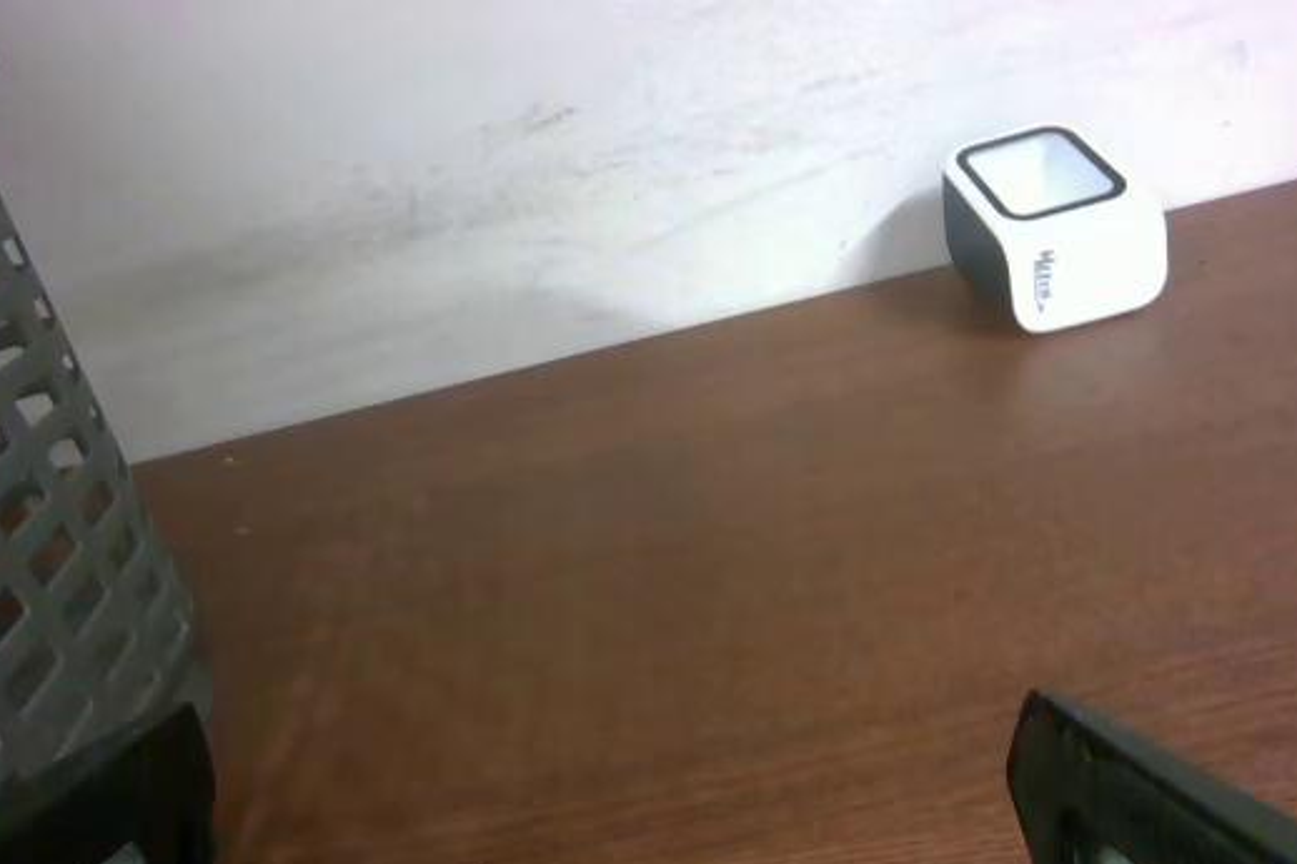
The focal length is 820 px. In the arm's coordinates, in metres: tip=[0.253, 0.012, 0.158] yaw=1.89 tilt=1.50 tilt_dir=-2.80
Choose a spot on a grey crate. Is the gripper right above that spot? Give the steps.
Grey crate: at (3, 612)
Where the gripper would land: below the picture
Error right in the picture ≈ -0.229 m
Error up in the picture ≈ 0.144 m
Picture right, in the arm's axes = (cos(yaw), sin(yaw)) = (cos(1.89), sin(1.89)) = (-0.314, 0.949)
Picture up, in the arm's axes = (-sin(yaw), cos(yaw)) = (-0.949, -0.314)
Move = error right × picture right + error up × picture up = -0.229 × (-0.314, 0.949) + 0.144 × (-0.949, -0.314) = (-0.065, -0.263) m
New position = tip + move = (0.253, 0.012) + (-0.065, -0.263) = (0.188, -0.251) m
Distance to move = √((-0.065)² + (-0.263)²) = 0.271 m
Lined up (within 0.02 m)? 0.271 ≥ 0.02, so no
